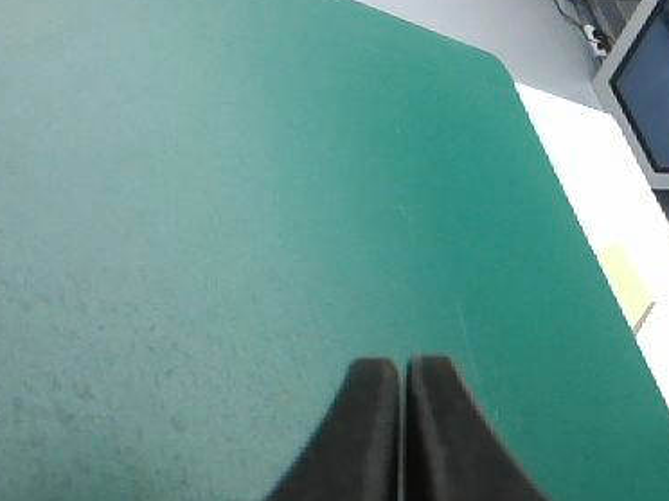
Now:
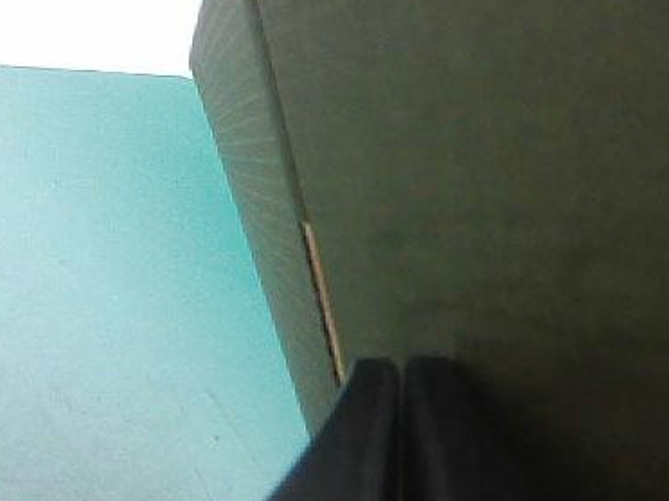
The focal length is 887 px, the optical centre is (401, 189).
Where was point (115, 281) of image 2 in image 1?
[438, 239]
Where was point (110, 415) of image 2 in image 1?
hidden
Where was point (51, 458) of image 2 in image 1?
hidden
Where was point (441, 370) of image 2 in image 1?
on the gripper
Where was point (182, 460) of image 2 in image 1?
hidden
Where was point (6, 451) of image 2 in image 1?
hidden
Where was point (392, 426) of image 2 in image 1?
on the gripper
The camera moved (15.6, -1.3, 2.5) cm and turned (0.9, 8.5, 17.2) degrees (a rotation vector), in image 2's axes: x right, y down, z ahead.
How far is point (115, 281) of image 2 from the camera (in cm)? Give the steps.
Same point in image 1: (438, 239)
Lens distortion: small
Corrected for the turn = (438, 239) rotated by (-0.9, -8.5, -17.2) degrees = (323, 259)
Shift in x = 323 - 115 = 208 px
Pixels from centre = 323 - 401 = -78 px
Depth = (focal length * move right - pixels from centre * move ahead) / shift = (887 * 15.6 - (-78) * 2.5) / 208 = (13837.2 - (-195)) / 208 = 14032.2 / 208 = 67.5 cm
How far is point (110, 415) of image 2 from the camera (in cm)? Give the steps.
Same point in image 1: hidden, so can't triangulate
Depth: about 58.3 cm
